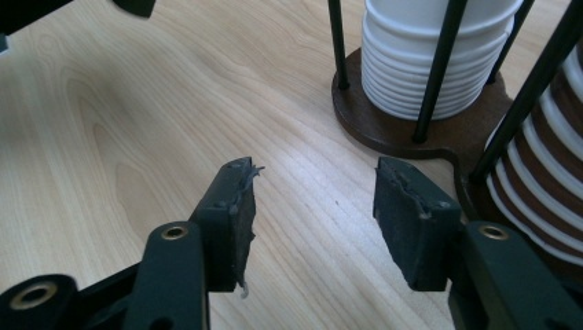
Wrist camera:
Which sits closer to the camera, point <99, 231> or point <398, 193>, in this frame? Point <398, 193>.
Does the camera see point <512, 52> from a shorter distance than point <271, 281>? Nope
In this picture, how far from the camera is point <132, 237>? It's roughly 19.1 centimeters from the lens.
